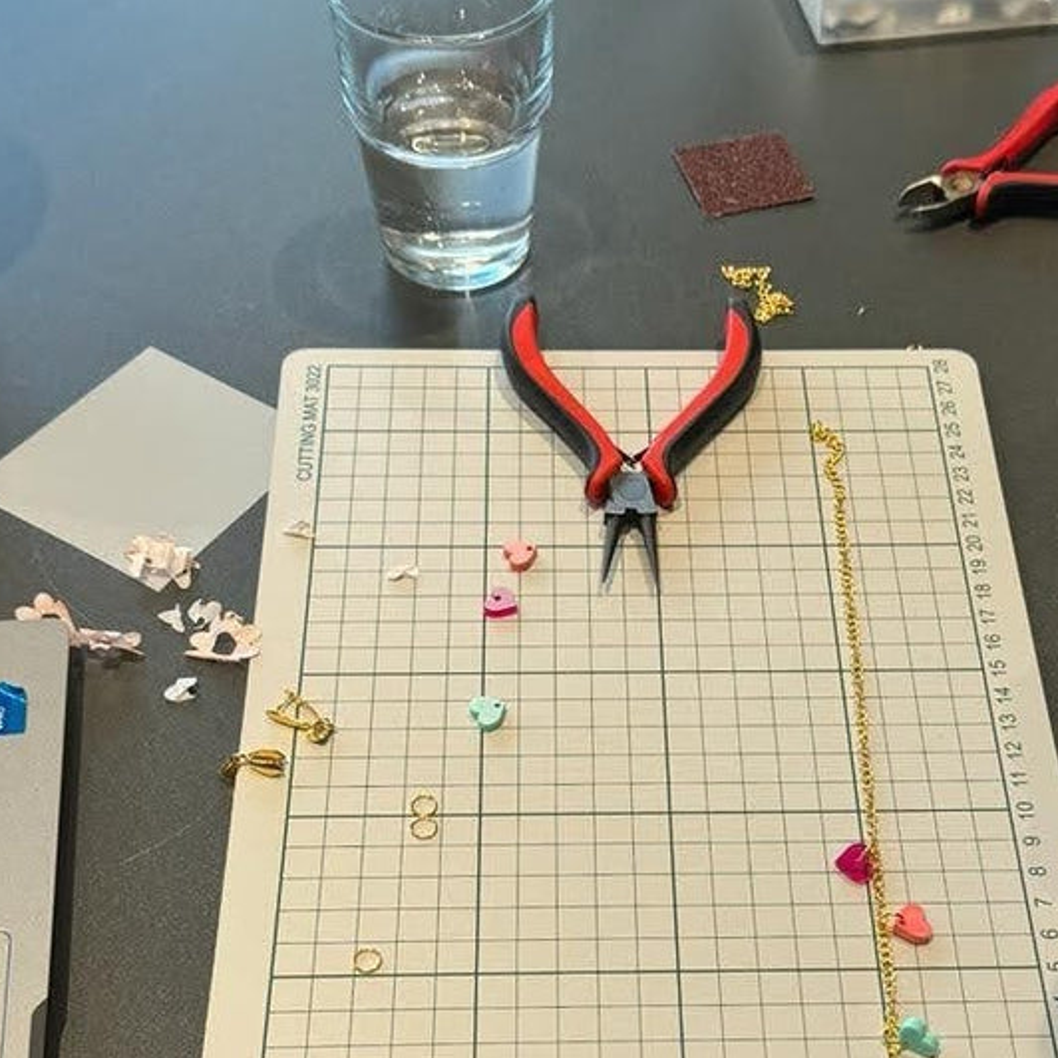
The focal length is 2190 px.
<question>Depth of the wire cutter @ (x=1051, y=187) from the viewer?</question>
<answer>71.7 centimeters</answer>
<question>Which one's further back, the sandpaper square or the white paper scrap @ (x=138, y=460)?</question>
<answer>the sandpaper square</answer>
